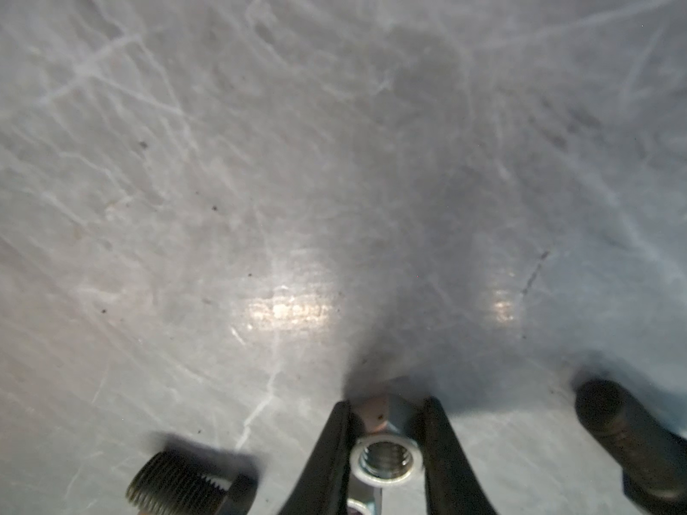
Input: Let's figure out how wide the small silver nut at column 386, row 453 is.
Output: 18 millimetres
